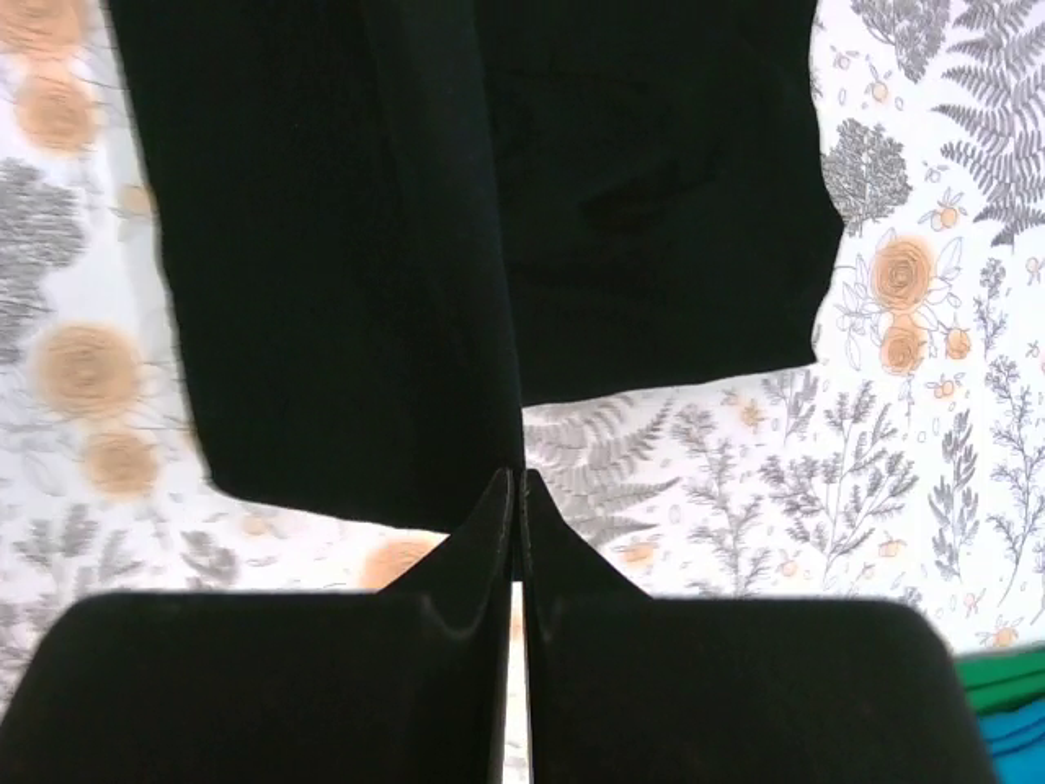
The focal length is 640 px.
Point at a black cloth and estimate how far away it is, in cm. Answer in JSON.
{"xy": [448, 213], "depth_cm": 22.3}
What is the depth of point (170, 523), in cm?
29.2
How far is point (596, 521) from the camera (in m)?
0.337
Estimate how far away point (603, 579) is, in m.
0.085
